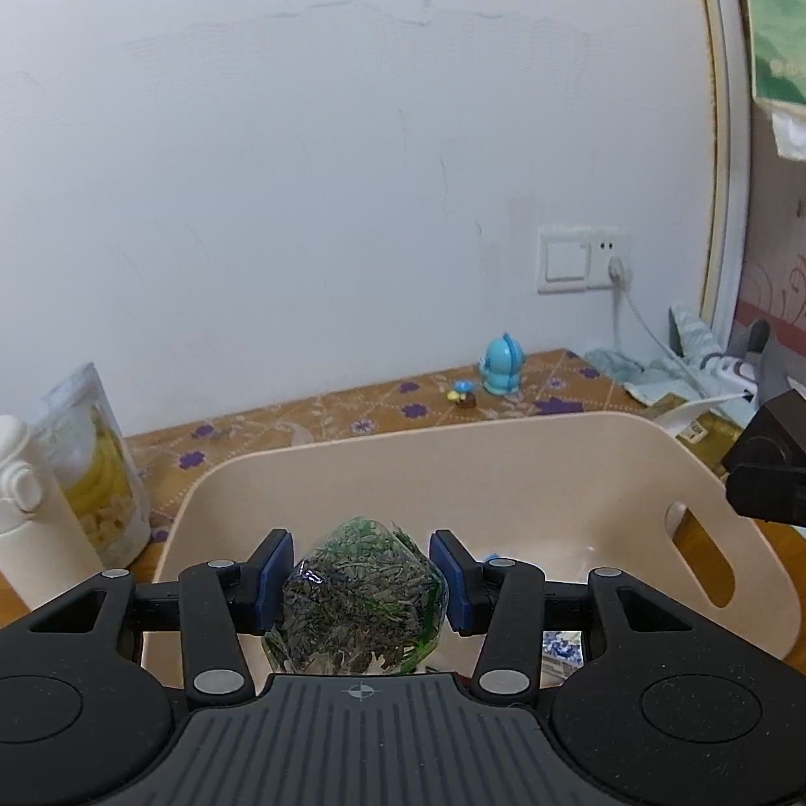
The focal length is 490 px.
> The white flip-top bottle at pixel column 11, row 513 vs the slot handle at pixel column 708, row 559, which is nearer the lens? Return JSON.
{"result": "white flip-top bottle"}
> Of the banana-print snack pouch at pixel column 102, row 468 and the floral brown tablecloth at pixel column 365, row 413, which lies nearer to the camera? Return JSON.
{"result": "banana-print snack pouch"}
> Let's figure out how wide the small blue figurine at pixel column 502, row 364 is. Report lengths in inches. Return JSON.
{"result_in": 1.8}
> The small blue figurine at pixel column 502, row 364 is how far from the camera, in inches? Return JSON.
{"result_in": 20.5}
> What distance separates the tiny mushroom toy at pixel column 463, row 393 from the camera, in inches? Return JSON.
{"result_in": 20.5}
